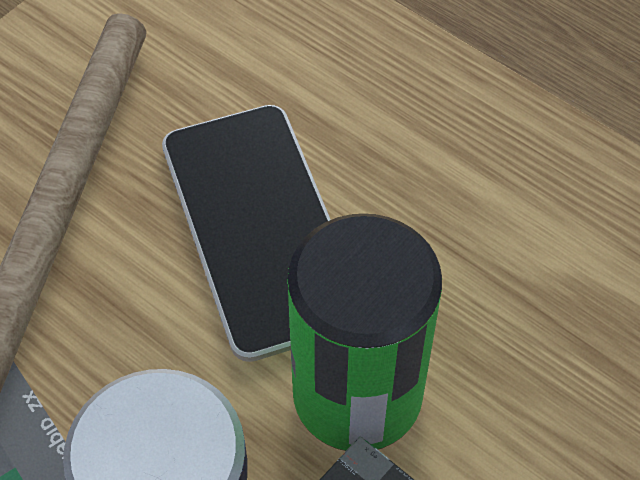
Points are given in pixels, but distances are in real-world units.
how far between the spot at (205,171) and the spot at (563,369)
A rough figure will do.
9 inches
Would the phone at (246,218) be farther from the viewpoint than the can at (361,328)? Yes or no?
yes
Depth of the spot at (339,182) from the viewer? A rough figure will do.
27 inches
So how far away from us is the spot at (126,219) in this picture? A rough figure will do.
26 inches
